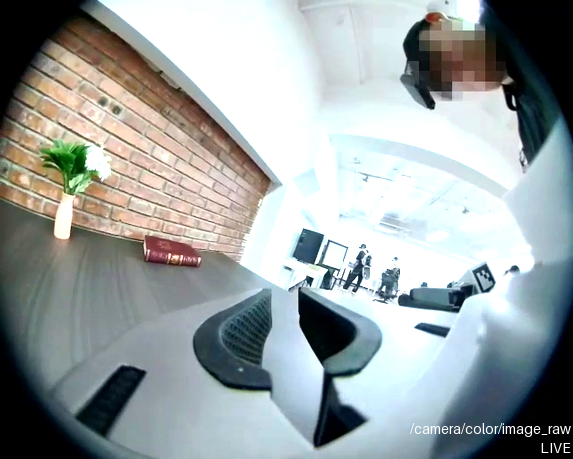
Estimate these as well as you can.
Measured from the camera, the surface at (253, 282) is 0.604 m away.
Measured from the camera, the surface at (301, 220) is 2.052 m away.
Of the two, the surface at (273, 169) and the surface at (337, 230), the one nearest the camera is the surface at (273, 169).
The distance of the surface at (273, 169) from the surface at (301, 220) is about 1.210 m.
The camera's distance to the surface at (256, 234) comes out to 1.095 m.
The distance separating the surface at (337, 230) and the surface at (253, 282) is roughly 4.289 m.
